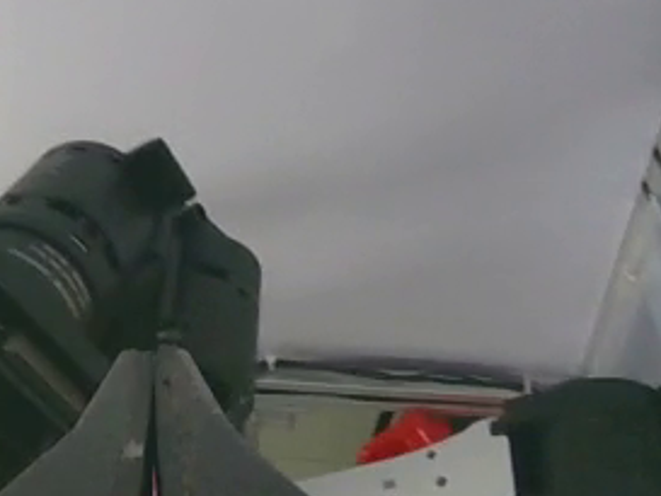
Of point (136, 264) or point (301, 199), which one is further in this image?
point (301, 199)

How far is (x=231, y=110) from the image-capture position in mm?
712

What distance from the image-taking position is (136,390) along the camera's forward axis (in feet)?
0.385

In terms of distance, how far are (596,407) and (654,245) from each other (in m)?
0.302

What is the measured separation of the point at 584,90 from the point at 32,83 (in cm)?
40.3

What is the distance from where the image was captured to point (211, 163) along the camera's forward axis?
2.431 ft

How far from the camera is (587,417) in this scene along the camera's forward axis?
1.519 ft

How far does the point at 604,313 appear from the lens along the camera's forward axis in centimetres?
83.0

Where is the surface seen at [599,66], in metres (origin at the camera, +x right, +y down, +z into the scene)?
(0.184, -0.127, 0.702)

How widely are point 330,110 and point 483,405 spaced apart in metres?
0.306

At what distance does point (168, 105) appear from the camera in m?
0.707

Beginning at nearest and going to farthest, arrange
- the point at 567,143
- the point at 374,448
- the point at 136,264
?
the point at 136,264
the point at 567,143
the point at 374,448

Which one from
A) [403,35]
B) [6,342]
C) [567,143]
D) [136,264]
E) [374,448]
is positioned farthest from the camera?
[374,448]

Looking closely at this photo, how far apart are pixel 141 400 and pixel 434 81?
0.612 metres

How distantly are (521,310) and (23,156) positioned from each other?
0.437m

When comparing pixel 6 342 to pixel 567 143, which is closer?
pixel 6 342

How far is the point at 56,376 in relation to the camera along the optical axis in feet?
0.828

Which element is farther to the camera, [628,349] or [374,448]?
[374,448]

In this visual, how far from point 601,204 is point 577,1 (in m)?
0.173

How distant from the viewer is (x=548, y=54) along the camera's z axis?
693 millimetres

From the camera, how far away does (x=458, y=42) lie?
685 millimetres

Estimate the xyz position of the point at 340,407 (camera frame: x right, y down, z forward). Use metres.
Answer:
(0.006, 0.142, 0.852)

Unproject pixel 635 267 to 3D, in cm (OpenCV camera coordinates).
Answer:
(22.8, 1.5, 77.0)
